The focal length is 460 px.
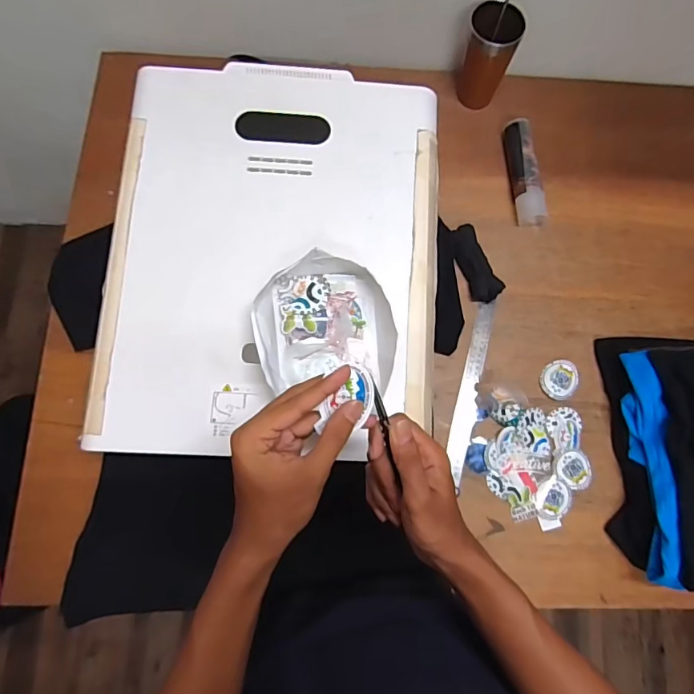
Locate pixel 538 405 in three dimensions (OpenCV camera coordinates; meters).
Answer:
(0.302, 0.091, 0.712)

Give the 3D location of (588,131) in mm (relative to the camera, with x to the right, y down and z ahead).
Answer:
(440, -391, 820)

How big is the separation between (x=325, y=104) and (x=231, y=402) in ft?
1.338

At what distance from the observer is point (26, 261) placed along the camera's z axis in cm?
170.1

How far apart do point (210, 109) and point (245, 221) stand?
164 millimetres

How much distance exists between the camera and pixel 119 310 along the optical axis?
22.85 inches

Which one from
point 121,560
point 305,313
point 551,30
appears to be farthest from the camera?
point 551,30

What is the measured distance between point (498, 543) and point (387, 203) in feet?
1.680

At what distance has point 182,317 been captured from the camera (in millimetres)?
577

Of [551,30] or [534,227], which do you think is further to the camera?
[551,30]

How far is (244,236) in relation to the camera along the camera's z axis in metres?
0.596

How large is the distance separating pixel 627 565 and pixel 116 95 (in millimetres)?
1132

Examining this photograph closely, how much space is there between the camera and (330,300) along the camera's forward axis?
1.845 feet

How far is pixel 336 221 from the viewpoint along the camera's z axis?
59.9 centimetres

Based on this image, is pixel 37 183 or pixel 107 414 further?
pixel 37 183

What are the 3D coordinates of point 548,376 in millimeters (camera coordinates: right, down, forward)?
(321, 46, 717)

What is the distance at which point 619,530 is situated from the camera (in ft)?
2.194

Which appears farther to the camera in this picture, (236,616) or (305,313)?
(305,313)

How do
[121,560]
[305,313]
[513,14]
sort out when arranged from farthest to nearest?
[513,14]
[121,560]
[305,313]

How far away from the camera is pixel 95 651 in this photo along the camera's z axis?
135.4 centimetres

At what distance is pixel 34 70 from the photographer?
5.638ft

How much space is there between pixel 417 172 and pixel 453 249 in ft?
0.560

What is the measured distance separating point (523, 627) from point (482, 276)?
0.505 m
